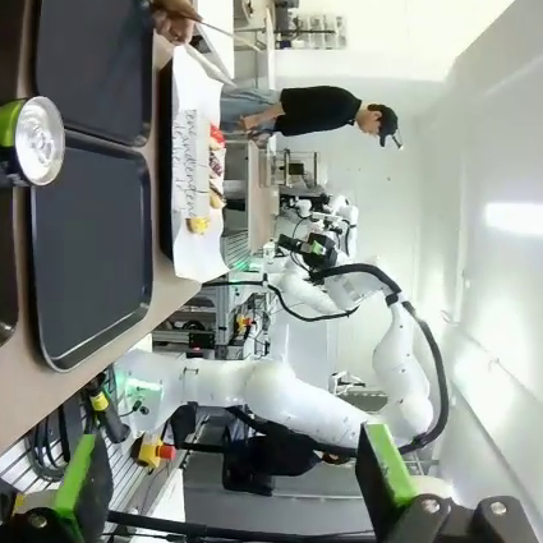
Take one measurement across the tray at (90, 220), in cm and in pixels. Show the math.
True span ≈ 26.9 cm
Opposite edges: (87, 136), (93, 352)
Apparent span = √((93 − 87)² + (352 − 136)²) = 216 px
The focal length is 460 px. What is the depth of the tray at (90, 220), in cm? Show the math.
Depth = focal length × true span ÷ apparent span = 460 × 26.9 ÷ 216 = 57.3 cm
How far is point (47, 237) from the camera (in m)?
0.46
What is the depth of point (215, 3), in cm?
126.0
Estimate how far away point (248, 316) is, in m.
3.39
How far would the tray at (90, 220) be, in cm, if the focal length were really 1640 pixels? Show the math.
Depth = focal length × true span ÷ apparent span = 1640 × 26.9 ÷ 216 = 204.2 cm
